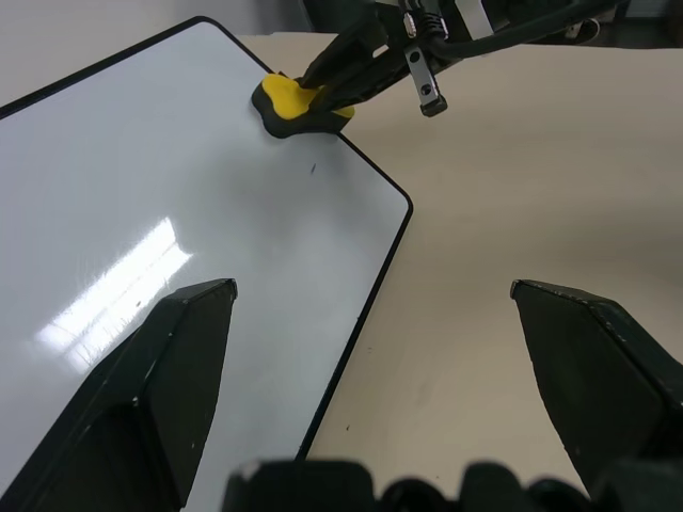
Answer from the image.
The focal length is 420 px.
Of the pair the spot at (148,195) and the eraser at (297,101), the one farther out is the eraser at (297,101).
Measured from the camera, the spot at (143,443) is six centimetres away.
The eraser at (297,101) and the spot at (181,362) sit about twenty-five centimetres from each other.
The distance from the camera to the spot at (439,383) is twenty-five centimetres.
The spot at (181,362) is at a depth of seven centimetres.
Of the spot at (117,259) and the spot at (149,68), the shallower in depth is the spot at (117,259).
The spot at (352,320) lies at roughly twenty-eight centimetres from the camera.
